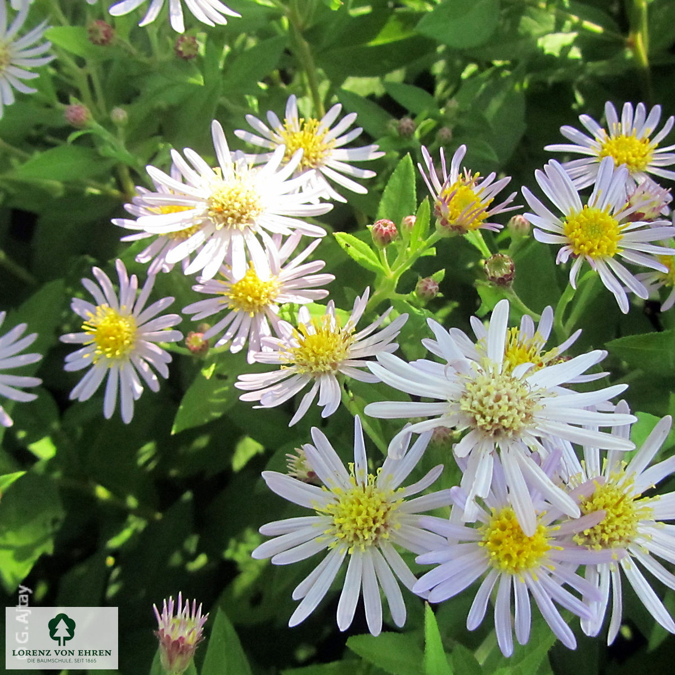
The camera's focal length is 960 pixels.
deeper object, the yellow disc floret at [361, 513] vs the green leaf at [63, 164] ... the green leaf
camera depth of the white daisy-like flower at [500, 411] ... 11.8 cm
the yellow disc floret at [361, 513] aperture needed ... 0.9 cm
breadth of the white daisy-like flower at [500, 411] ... 3.4 cm
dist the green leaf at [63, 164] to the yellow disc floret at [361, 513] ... 7.9 cm
